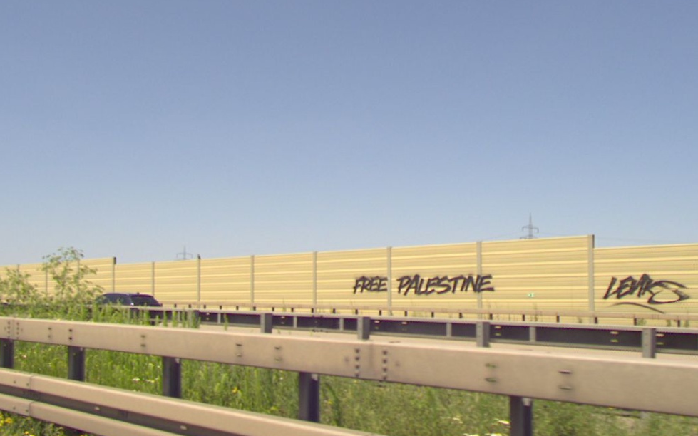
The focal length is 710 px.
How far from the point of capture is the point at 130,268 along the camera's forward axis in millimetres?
49108

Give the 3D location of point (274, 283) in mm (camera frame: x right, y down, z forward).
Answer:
(-4197, 3636, 39555)

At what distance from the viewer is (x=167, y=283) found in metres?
46.1

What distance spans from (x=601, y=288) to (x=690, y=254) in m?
3.42

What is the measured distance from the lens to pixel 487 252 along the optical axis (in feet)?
101

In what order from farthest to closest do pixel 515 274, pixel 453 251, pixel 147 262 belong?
pixel 147 262 → pixel 453 251 → pixel 515 274

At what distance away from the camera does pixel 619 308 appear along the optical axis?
27.0 meters

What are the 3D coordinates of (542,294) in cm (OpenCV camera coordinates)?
(791, 307, 2908)

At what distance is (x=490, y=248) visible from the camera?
1214 inches

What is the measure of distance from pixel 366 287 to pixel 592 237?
37.5 feet

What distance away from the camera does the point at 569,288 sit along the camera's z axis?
2834 centimetres

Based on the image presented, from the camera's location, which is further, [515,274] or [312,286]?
[312,286]

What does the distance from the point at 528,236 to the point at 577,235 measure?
2101 mm

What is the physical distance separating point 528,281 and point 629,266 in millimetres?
4175

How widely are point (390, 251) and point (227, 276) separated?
12255 millimetres

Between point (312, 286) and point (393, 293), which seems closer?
point (393, 293)

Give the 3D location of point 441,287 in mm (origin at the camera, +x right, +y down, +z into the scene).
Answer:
(4222, 3114, 32298)

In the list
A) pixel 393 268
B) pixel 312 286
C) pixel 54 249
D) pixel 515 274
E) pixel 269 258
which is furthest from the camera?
pixel 269 258

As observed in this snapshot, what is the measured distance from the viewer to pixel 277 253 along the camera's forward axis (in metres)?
39.4

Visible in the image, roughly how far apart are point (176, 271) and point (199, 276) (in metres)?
2.53

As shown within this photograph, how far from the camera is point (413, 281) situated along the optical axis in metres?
33.4

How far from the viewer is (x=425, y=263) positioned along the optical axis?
3303 cm

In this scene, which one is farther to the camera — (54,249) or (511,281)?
(511,281)
